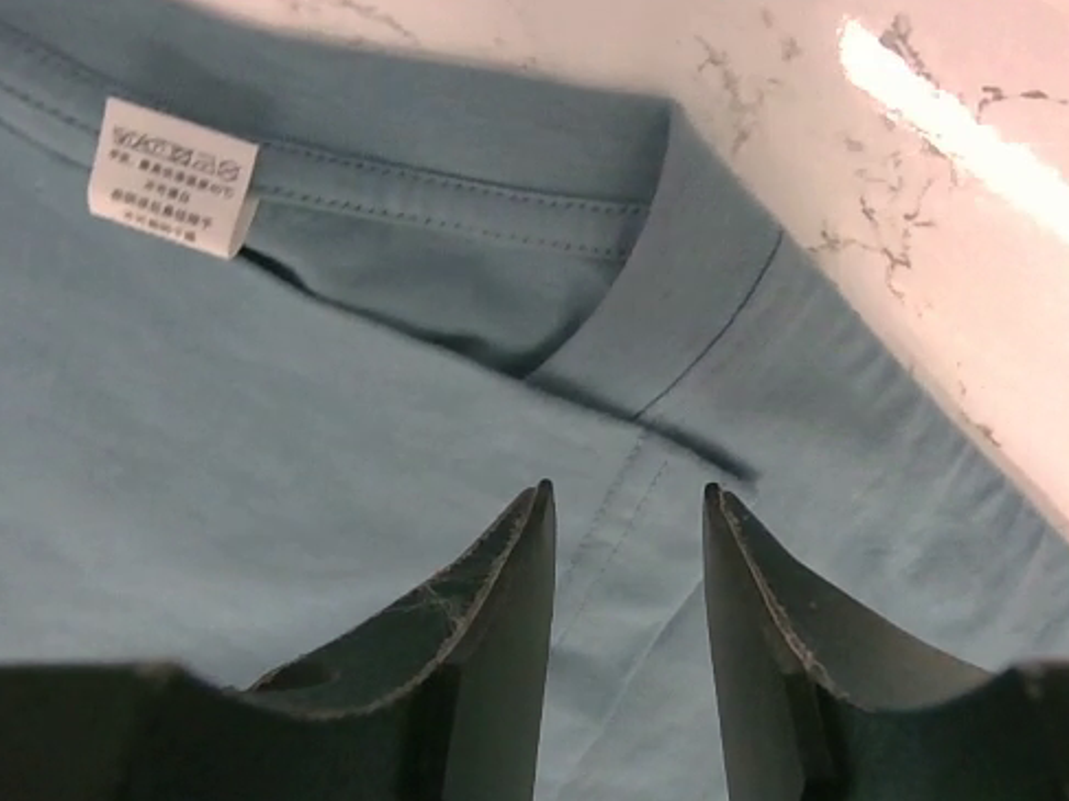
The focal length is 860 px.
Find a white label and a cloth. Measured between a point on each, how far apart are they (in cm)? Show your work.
White label: at (170, 178), depth ≈ 15.4 cm
Cloth: at (501, 284), depth ≈ 16.3 cm
Offset across the image ≈ 6.2 cm
Depth offset = 16.3 - 15.4 = 0.9 cm
Total distance = √(offset across the image² + depth offset²) = √(6.2² + 0.9²) = 6.3 cm
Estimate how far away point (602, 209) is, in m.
0.156
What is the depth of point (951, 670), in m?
0.074
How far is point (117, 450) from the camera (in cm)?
19.1
